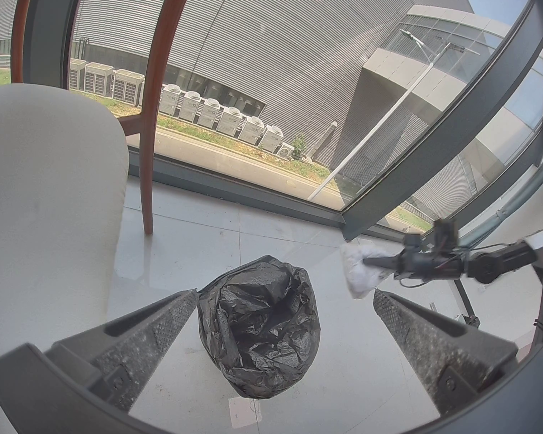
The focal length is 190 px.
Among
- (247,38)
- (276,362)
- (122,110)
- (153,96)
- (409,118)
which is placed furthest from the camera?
(409,118)

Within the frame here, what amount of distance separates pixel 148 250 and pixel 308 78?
0.727m

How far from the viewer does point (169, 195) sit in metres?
0.634

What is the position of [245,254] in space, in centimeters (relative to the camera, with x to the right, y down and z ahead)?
(-9.4, 13.7, 66.9)

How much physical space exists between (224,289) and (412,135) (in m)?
0.987

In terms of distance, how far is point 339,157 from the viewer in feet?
2.524

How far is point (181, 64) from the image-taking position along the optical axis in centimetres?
41.5

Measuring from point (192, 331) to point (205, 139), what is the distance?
2.038 feet

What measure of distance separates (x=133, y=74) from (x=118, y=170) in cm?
54.1

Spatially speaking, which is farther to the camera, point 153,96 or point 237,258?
point 237,258

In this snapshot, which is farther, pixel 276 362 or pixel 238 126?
pixel 238 126

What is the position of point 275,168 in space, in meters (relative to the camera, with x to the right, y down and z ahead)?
(0.018, -0.206, 0.783)

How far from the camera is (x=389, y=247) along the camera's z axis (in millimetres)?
1350

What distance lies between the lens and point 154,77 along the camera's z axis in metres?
0.192

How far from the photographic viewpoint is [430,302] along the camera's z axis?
1220 mm

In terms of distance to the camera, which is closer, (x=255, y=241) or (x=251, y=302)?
(x=251, y=302)

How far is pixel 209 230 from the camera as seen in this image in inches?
25.52

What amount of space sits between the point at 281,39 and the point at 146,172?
19.98 inches

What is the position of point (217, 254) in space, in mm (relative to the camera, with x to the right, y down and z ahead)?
(-182, 127, 614)

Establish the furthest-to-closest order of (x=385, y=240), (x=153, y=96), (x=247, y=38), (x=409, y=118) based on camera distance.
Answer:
(x=385, y=240)
(x=409, y=118)
(x=247, y=38)
(x=153, y=96)

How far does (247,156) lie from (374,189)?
27.45 inches

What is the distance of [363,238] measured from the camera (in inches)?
46.75

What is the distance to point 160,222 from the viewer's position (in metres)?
0.563
